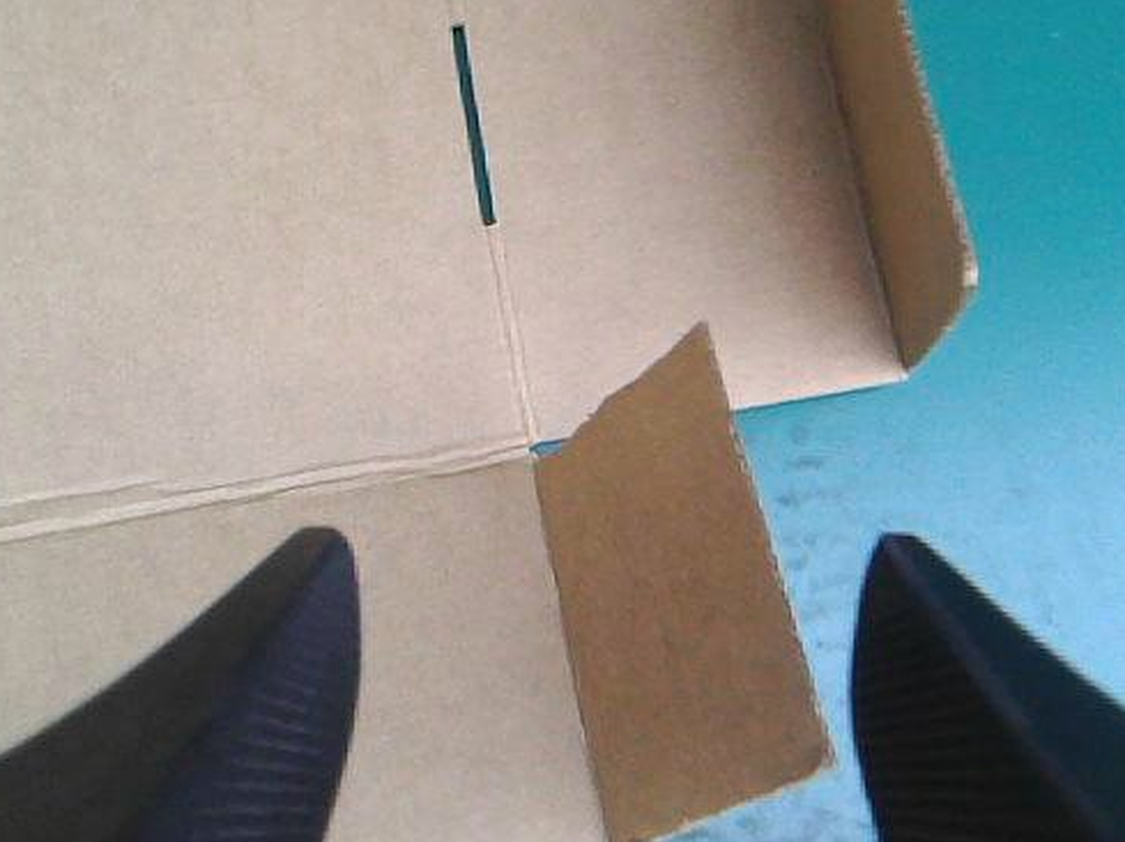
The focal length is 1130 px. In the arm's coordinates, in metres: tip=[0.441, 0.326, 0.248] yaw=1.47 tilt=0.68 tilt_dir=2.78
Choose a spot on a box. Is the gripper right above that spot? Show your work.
Box: pixel (300, 175)
Where the gripper would land: (455, 629)
Error right in the image ≈ -0.048 m
Error up in the image ≈ 0.114 m
Image right, in the arm's axes = (cos(yaw), sin(yaw)) = (cos(1.47), sin(1.47)) = (0.101, 0.995)
Image up, in the arm's axes = (-sin(yaw), cos(yaw)) = (-0.995, 0.101)
Move = error right × image right + error up × image up = -0.048 × (0.101, 0.995) + 0.114 × (-0.995, 0.101) = (-0.118, -0.036) m
New position = tip + move = (0.441, 0.326) + (-0.118, -0.036) = (0.323, 0.290) m
Length of the move = √((-0.118)² + (-0.036)²) = 0.123 m
Lined up (within 0.02 m)? 0.123 ≥ 0.02, so no
